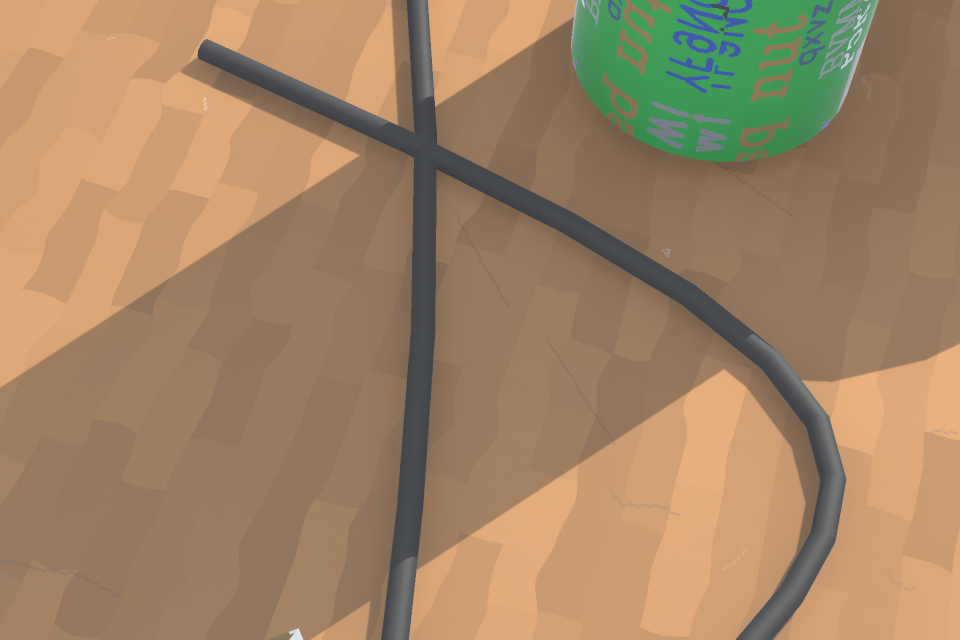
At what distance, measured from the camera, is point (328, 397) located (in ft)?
1.124

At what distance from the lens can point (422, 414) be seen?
0.336 meters

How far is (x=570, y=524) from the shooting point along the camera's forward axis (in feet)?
1.080

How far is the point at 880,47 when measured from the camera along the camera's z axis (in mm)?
404

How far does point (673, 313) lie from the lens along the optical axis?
35.8cm

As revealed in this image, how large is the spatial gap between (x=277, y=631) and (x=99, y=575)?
1.39 inches

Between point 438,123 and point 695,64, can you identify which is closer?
point 695,64

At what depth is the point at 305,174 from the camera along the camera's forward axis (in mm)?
374

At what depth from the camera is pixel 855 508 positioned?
13.16 inches

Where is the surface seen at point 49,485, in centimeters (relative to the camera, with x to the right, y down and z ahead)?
(-8.3, 3.2, 32.9)

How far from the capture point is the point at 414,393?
0.338 meters

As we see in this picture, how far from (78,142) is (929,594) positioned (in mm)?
203

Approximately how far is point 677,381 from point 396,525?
0.220 ft

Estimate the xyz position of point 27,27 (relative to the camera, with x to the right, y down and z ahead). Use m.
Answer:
(-0.104, -0.067, 0.395)

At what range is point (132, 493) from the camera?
32.9cm

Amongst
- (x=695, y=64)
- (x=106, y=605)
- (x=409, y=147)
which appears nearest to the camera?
(x=106, y=605)

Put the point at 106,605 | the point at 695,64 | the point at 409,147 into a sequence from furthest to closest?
1. the point at 409,147
2. the point at 695,64
3. the point at 106,605

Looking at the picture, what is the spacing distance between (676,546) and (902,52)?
0.145 metres

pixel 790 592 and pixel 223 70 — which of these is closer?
pixel 790 592

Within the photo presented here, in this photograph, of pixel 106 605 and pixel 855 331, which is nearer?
pixel 106 605

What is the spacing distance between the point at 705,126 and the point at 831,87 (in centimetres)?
2.9

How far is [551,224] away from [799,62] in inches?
2.43

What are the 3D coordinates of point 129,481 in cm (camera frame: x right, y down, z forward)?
(-6.8, 3.1, 33.0)
